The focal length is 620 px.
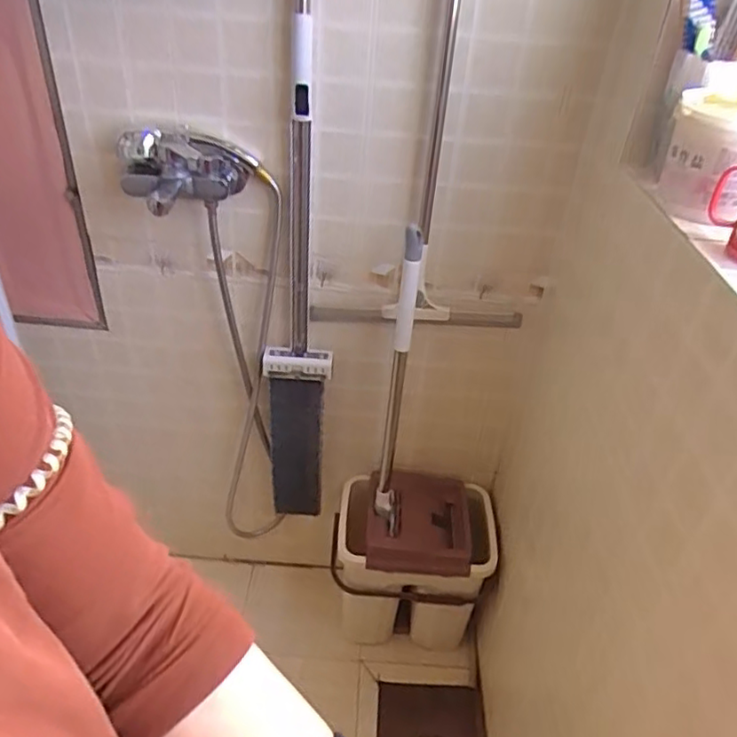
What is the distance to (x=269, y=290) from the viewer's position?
1.171 meters

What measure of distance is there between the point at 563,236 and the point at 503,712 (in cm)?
89.5

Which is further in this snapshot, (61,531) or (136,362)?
(136,362)

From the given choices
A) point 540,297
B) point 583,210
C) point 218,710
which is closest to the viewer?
point 218,710

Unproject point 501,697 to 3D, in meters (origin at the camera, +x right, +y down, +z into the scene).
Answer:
(0.260, 0.644, 1.216)

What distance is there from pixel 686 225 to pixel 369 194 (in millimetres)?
546

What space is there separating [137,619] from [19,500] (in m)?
0.100

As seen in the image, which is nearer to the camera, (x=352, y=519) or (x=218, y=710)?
(x=218, y=710)

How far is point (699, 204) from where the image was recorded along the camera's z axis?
0.670m

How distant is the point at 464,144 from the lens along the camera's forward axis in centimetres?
102.6

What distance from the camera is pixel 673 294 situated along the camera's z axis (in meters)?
0.723

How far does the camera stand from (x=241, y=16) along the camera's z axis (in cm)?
93.5

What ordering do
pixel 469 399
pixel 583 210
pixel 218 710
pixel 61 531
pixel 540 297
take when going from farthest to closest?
pixel 469 399 > pixel 540 297 > pixel 583 210 > pixel 218 710 > pixel 61 531

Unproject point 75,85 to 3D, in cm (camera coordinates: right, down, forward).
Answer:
(-47.1, -45.4, 99.6)

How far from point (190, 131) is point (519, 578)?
3.348ft

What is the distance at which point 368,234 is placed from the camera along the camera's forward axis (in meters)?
1.114

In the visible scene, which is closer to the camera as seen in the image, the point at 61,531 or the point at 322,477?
the point at 61,531

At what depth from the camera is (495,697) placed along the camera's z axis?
4.020ft

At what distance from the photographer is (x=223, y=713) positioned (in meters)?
0.346

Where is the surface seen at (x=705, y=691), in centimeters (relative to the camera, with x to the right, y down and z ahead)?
(30.9, 29.6, 56.9)

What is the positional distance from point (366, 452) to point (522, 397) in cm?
36.0

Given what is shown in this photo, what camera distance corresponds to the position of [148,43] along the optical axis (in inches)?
39.74

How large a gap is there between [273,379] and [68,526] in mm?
923
